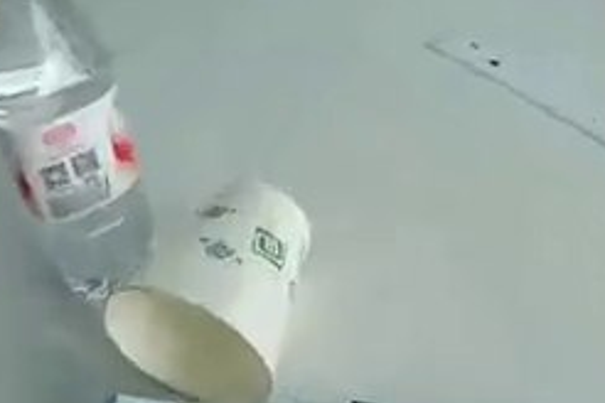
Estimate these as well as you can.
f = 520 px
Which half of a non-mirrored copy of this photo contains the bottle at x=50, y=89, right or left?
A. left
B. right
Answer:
A
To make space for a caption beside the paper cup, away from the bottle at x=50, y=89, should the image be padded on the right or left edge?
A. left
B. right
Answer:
B
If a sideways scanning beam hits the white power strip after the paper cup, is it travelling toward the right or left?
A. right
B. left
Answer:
A
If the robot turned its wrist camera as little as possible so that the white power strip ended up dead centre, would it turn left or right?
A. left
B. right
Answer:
B
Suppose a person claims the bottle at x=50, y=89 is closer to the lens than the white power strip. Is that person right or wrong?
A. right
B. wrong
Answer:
A
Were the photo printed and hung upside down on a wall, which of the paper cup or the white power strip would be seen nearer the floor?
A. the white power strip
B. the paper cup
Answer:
A
